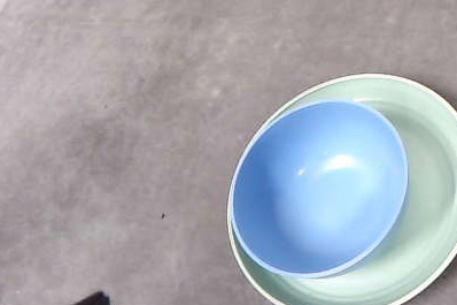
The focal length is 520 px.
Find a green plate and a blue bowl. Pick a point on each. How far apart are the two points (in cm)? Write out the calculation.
Green plate: at (426, 236), depth: about 37.0 cm
Blue bowl: at (319, 183), depth: about 42.2 cm
Gap in the image plane: about 8.3 cm
Depth gap = 42.2 - 37.0 = 5.2 cm
Total distance = sqrt(gap in the image plane^2 + depth gap^2) = sqrt(8.3^2 + 5.2^2) = 9.8 cm
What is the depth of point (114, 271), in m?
0.482
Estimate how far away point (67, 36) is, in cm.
67.5
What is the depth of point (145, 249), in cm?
47.8
